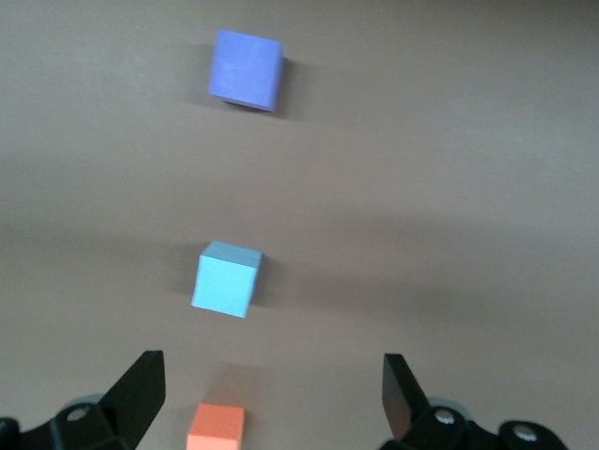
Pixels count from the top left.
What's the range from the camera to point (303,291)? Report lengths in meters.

Roughly 0.47 meters.

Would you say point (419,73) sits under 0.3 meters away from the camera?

No.

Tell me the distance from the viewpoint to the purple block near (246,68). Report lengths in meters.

Roughly 0.37 meters.

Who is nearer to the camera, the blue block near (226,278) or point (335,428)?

The blue block near (226,278).

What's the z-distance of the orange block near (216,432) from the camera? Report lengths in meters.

Roughly 0.46 meters.

